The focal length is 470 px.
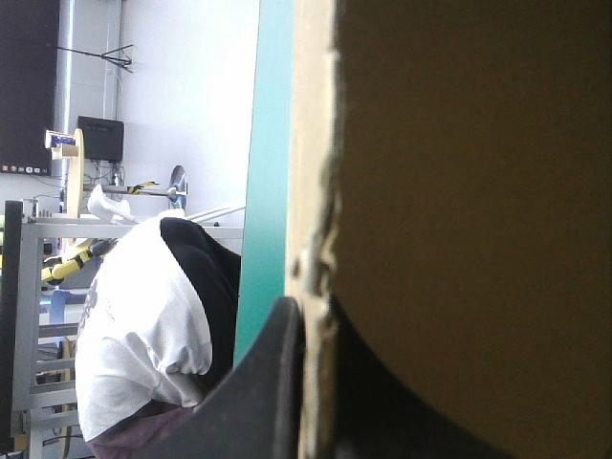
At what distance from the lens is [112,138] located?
14.967ft

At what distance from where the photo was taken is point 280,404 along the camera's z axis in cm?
7.2

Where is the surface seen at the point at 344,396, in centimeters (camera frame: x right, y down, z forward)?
(0.7, 2.9, 7.3)

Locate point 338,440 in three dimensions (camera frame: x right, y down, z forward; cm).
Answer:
(0.5, 3.0, 6.2)

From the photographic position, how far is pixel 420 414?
0.068 metres

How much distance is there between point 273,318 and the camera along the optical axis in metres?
0.102

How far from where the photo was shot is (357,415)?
0.068m

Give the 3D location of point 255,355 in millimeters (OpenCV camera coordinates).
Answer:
(-9, 28, 88)

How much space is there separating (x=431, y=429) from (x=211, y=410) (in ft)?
0.103

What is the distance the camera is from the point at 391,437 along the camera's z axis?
0.062m

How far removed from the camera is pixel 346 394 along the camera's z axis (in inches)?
2.92

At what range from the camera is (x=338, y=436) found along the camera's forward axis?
6.3 cm

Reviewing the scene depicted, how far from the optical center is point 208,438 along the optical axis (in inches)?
2.46

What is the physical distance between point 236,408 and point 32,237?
1294 mm
